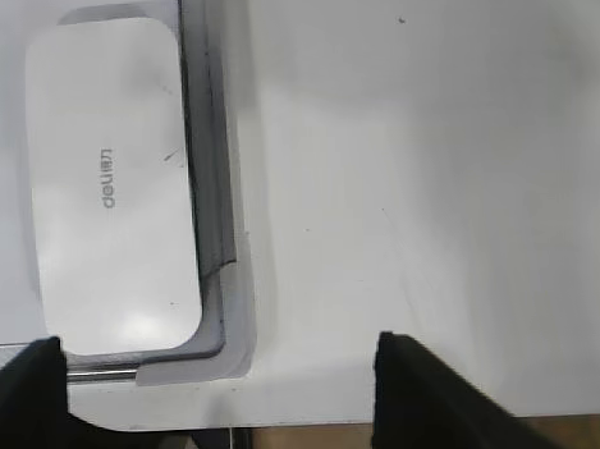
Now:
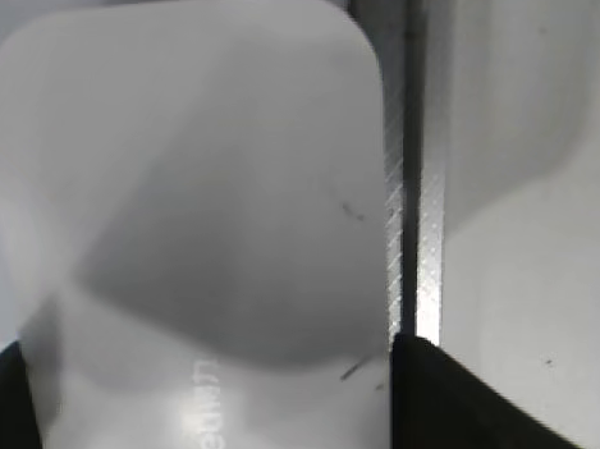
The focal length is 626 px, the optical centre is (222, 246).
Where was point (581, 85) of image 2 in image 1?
[296, 80]
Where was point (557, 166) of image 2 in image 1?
[291, 118]
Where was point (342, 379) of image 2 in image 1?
[164, 160]
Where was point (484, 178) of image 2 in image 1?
[258, 124]
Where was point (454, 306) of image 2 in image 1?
[253, 193]
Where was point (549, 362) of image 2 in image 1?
[308, 226]
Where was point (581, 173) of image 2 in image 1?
[304, 121]
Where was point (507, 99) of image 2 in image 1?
[263, 86]
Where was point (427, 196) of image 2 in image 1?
[230, 130]
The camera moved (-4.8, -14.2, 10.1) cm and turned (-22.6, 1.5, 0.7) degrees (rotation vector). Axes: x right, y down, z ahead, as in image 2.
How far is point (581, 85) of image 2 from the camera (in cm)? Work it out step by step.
Match in image 1: (296, 80)
Lens distortion: small
Without the rotation = (296, 80) rotated by (22.6, -1.5, -0.7) degrees = (289, -233)
Shift in y = -233 - 85 = -318 px
Pixels from centre = -233 - 246 = -479 px
Depth = (focal length · move down - pixels from centre · move ahead) / shift = (626 · (-14.2) - (-479) · 10.1) / (-318) = (-8889.2 - (-4837.9)) / (-318) = -4051.3 / (-318) = 12.7 cm
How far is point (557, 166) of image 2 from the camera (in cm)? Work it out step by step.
Match in image 1: (291, 118)
Lens distortion: small
Without the rotation = (291, 118) rotated by (22.6, -1.5, -0.7) degrees = (282, -179)
Shift in y = -179 - 166 = -345 px
Pixels from centre = -179 - 246 = -425 px
Depth = (focal length · move down - pixels from centre · move ahead) / shift = (626 · (-14.2) - (-425) · 10.1) / (-345) = (-8889.2 - (-4292.5)) / (-345) = -4596.7 / (-345) = 13.3 cm
